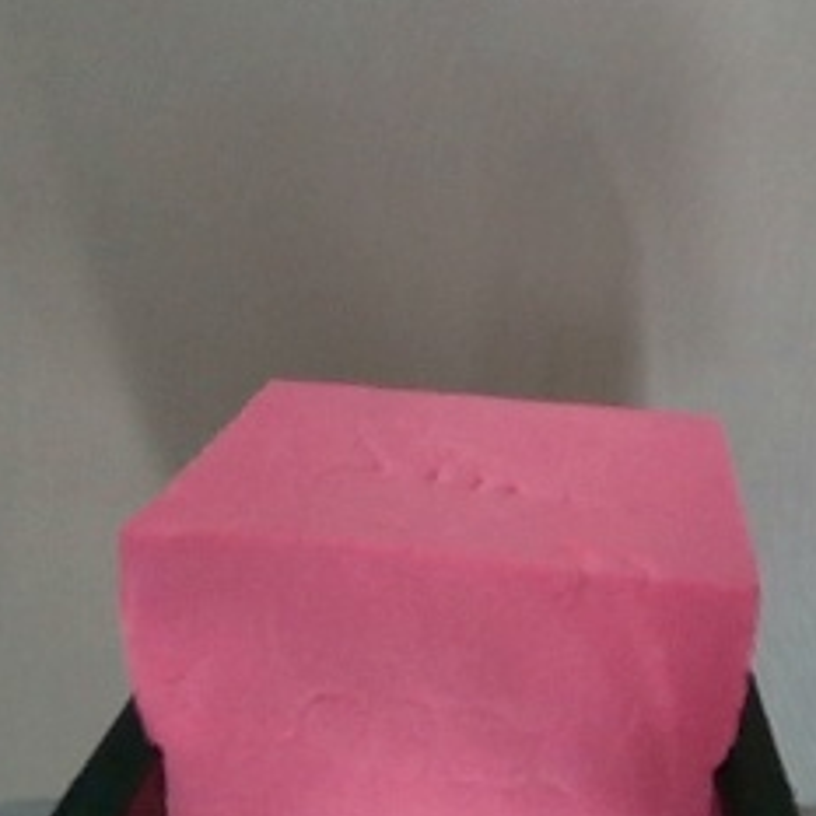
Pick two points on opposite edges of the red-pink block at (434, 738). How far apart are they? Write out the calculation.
True size ~ 5.5 cm
Endpoints: (159, 738), (730, 738)
Size in the image = 730 - 159 = 571 px
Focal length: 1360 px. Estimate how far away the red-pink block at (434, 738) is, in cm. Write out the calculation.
Distance from the camera = focal length * true size / size in the image = 1360 * 5.5 / 571 = 13.1 cm
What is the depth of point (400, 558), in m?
0.13
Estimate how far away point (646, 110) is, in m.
0.21
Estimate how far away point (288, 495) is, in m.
0.14
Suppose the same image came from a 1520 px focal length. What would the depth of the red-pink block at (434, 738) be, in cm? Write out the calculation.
Distance from the camera = focal length * true size / size in the image = 1520 * 5.5 / 571 = 14.6 cm
